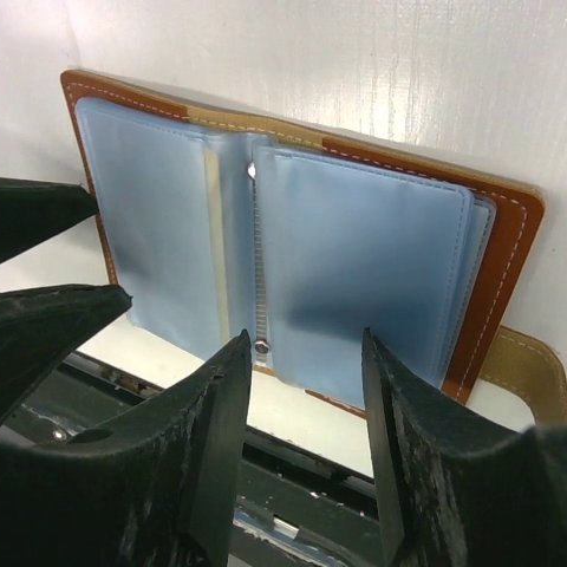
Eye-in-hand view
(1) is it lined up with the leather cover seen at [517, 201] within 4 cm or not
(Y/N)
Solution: N.
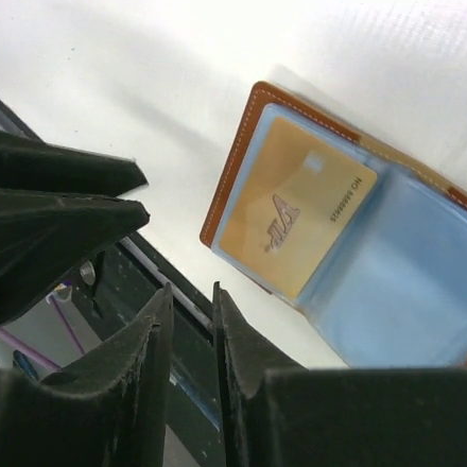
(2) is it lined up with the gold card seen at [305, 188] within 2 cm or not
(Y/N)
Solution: N.
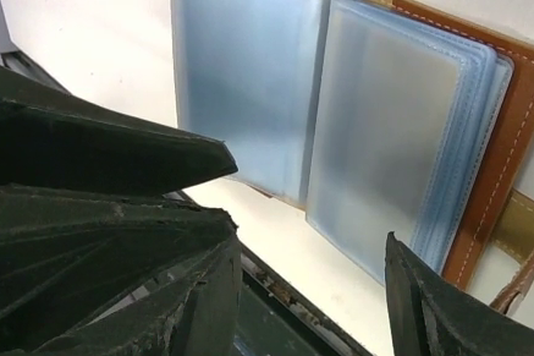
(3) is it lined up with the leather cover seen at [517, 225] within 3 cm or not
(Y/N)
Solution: N.
